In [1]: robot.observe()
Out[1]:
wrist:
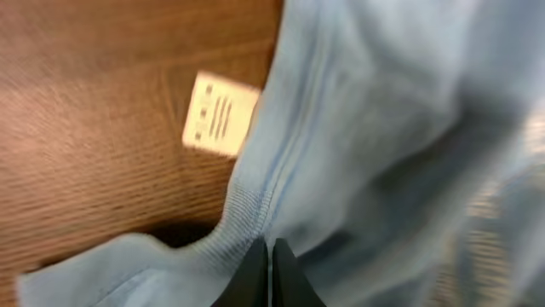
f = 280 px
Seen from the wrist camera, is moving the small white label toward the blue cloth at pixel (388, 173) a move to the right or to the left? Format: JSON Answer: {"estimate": "right"}
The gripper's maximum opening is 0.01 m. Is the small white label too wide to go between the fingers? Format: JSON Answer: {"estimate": true}
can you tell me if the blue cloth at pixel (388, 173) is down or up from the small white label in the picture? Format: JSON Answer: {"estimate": "down"}
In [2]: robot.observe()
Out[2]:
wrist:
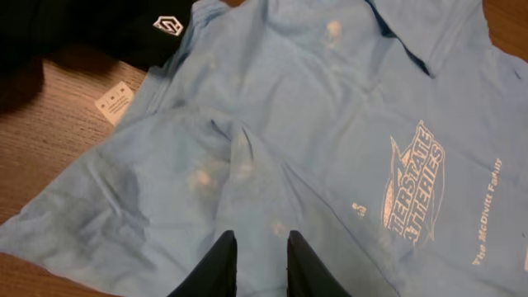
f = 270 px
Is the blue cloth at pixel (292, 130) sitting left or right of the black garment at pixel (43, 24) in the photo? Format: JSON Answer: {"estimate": "right"}
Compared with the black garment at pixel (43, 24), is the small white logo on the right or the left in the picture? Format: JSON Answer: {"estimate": "right"}
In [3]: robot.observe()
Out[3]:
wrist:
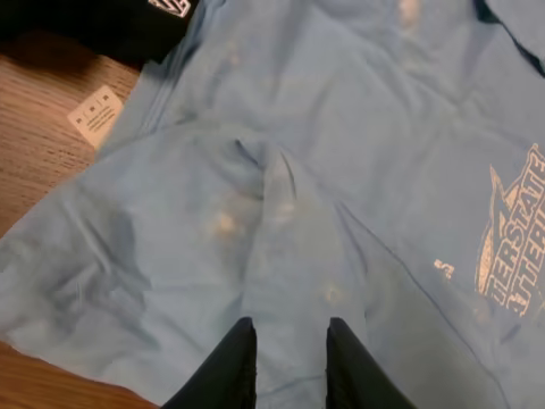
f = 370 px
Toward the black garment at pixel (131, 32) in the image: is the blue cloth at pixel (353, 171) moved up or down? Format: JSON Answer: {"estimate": "up"}
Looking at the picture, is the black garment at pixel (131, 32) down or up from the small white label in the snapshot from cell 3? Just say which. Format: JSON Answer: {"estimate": "up"}
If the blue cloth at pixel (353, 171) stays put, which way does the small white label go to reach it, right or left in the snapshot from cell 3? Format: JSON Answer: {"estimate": "right"}
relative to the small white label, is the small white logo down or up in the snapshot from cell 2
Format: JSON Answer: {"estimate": "up"}
